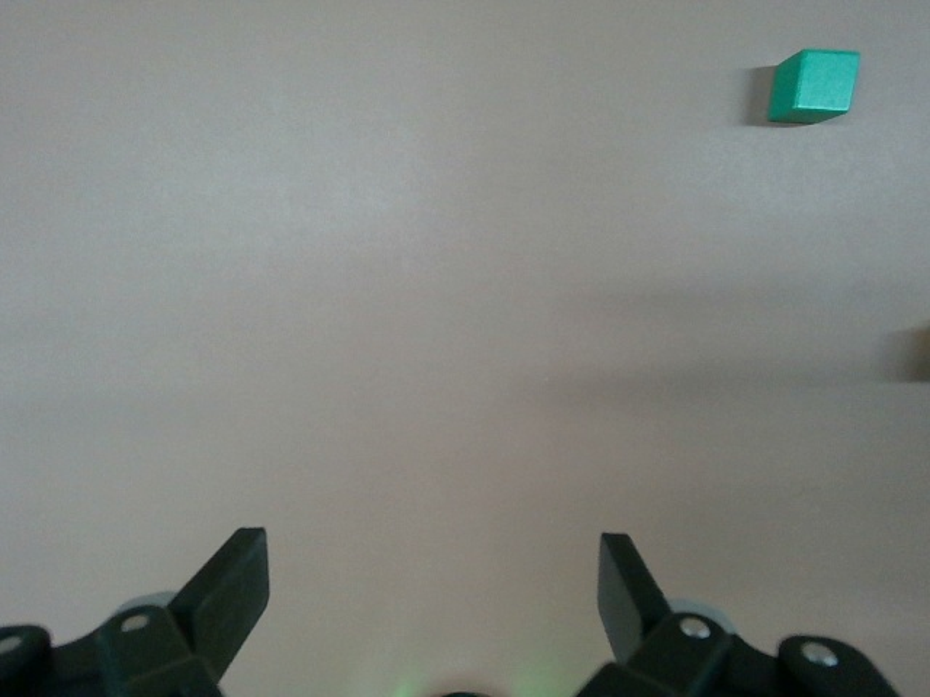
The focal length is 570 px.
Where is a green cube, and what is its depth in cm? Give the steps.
Pixel: (815, 83)
Opposite edges: (811, 122), (816, 50)
Size in pixels = sqrt((816 - 811)^2 + (122 - 50)^2) = 72 px
True size: about 6.0 cm
Depth = focal length * true size / size in pixels = 570 * 6.0 / 72 = 47.5 cm
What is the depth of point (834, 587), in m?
0.633
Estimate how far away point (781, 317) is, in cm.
57.5
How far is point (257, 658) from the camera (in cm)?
68.3
